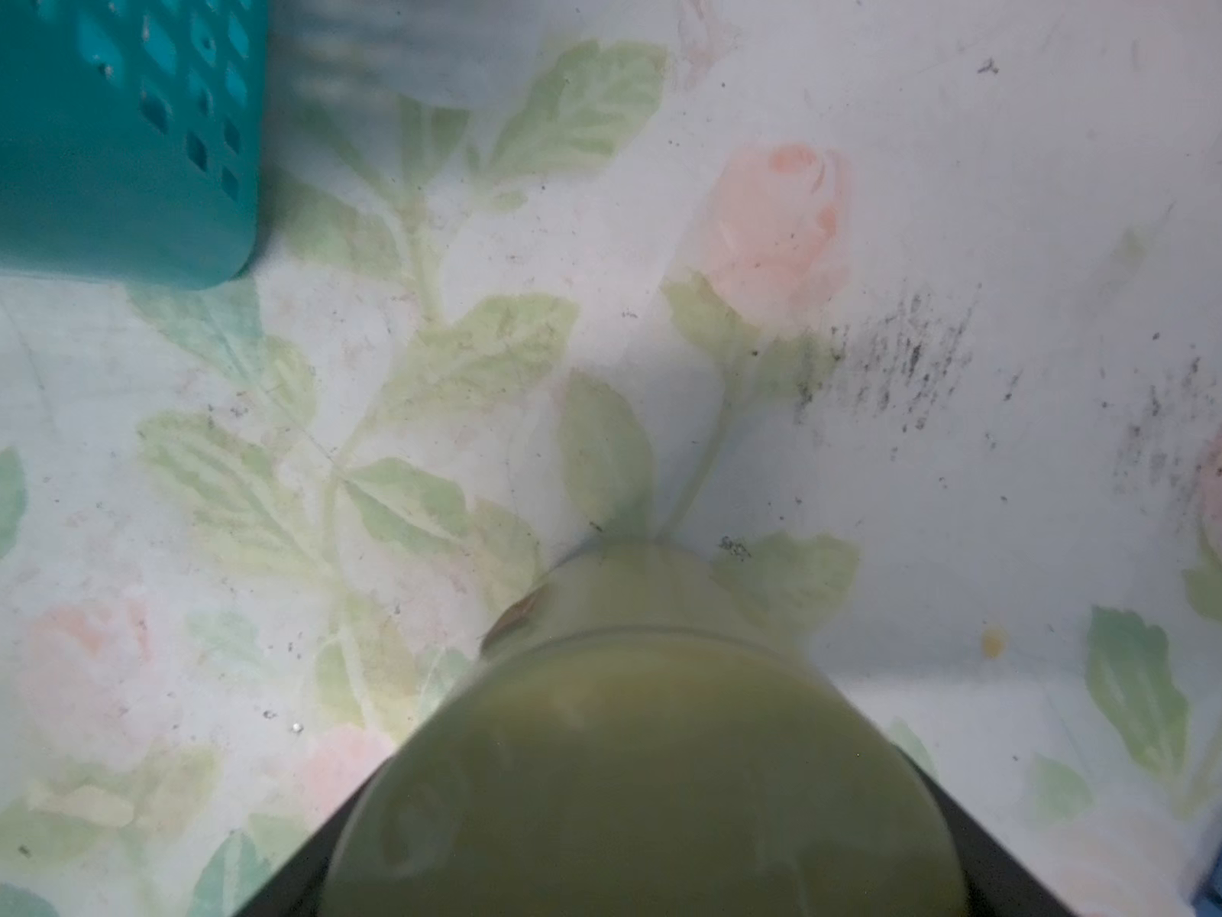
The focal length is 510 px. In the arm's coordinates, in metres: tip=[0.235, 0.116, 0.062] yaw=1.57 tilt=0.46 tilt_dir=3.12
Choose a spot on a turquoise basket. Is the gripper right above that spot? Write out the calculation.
Turquoise basket: pixel (73, 116)
Where the gripper would land: (624, 659)
Gap right in the image ≈ -0.088 m
Gap up in the image ≈ 0.102 m
Image right, in the arm's axes = (cos(yaw), sin(yaw)) = (cos(1.57), sin(1.57)) = (0.001, 1.000)
Image up, in the arm's axes = (-sin(yaw), cos(yaw)) = (-1.000, 0.001)
Move = gap right × image right + gap up × image up = -0.088 × (0.001, 1.000) + 0.102 × (-1.000, 0.001) = (-0.102, -0.088) m
Goal = tip + move = (0.235, 0.116) + (-0.102, -0.088) = (0.133, 0.028) m
Distance to move = √((-0.102)² + (-0.088)²) = 0.135 m
Lined up (within 0.02 m)? 0.135 ≥ 0.02, so no
